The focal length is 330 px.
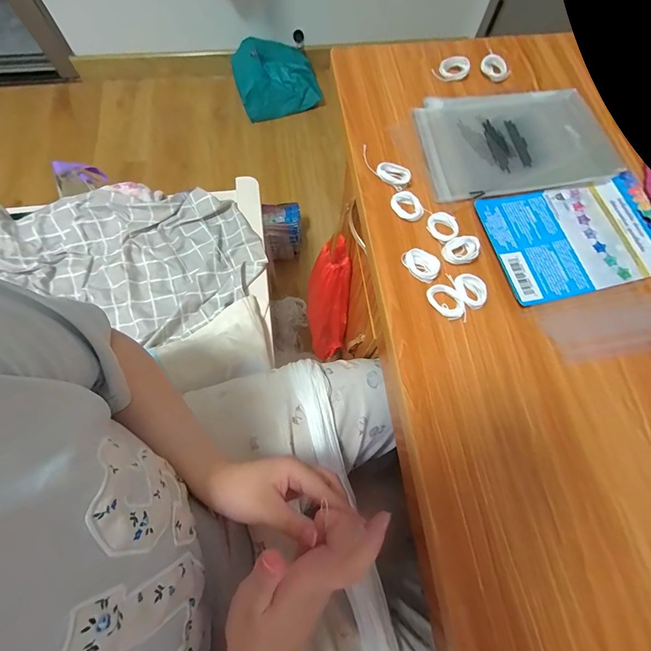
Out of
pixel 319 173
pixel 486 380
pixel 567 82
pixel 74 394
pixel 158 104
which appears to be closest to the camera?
pixel 74 394

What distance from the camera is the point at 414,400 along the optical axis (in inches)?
10.94

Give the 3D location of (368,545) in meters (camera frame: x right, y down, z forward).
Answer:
(0.031, 0.158, 0.239)

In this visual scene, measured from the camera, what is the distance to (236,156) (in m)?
1.337

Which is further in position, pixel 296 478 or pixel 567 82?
pixel 567 82

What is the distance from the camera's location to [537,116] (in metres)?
0.379

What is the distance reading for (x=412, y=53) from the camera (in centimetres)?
41.6

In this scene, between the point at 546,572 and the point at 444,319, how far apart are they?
7.79 inches

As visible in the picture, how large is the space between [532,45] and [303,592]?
65.2 cm

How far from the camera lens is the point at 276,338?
1.074 m

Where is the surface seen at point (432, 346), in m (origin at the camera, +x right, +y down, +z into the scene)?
(0.094, 0.018, 0.292)

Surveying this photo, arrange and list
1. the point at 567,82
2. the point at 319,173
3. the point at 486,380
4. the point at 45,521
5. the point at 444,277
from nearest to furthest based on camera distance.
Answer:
1. the point at 45,521
2. the point at 486,380
3. the point at 444,277
4. the point at 567,82
5. the point at 319,173

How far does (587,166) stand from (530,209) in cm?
8.8

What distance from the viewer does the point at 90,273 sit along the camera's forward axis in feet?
2.179

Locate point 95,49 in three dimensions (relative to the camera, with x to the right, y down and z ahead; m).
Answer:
(-0.986, -1.183, 1.426)

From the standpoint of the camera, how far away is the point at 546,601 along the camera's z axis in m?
0.233

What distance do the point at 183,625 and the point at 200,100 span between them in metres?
1.699

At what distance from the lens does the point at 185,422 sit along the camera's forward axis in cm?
37.0

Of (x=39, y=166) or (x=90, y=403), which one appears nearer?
(x=90, y=403)

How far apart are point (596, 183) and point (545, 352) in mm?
207

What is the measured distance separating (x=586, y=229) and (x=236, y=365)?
0.520 meters

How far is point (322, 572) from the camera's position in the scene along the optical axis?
0.782 feet

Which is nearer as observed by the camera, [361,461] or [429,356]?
[429,356]
